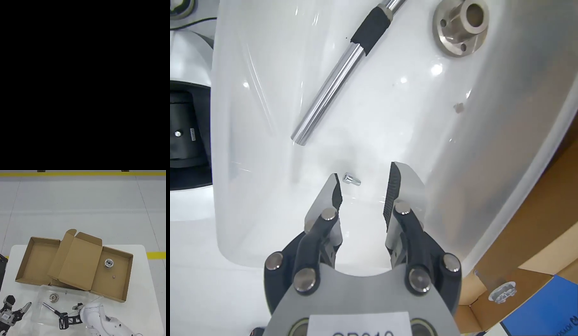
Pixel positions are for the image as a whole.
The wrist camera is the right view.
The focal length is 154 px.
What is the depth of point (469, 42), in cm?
13.7
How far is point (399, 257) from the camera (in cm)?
7.0
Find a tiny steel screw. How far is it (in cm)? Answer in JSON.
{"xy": [351, 180], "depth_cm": 18.9}
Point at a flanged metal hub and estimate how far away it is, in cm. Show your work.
Location: (462, 27)
Opposite edges: (433, 28), (487, 28)
Size in the image = 487 − 433 = 54 px
True size ≈ 4.7 cm
Depth = focal length × true size / size in the image = 154 × 4.7 / 54 = 13.4 cm
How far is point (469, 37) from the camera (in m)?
0.130
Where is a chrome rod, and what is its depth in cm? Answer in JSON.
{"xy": [336, 86], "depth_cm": 14.8}
